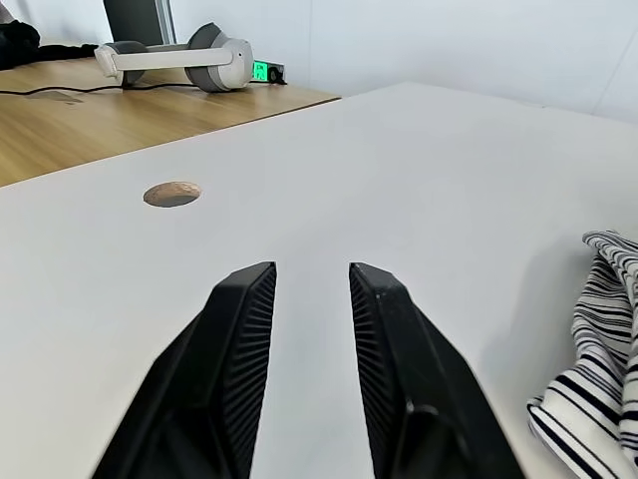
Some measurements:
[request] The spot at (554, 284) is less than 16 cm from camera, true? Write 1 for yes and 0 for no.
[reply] 0
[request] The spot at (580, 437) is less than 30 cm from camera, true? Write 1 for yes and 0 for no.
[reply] 1
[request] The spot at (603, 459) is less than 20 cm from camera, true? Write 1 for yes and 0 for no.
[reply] 1
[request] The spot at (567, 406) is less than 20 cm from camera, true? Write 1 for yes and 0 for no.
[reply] 1
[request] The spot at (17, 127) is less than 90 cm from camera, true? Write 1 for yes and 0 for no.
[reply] 1
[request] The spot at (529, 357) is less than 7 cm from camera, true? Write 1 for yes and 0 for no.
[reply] 0
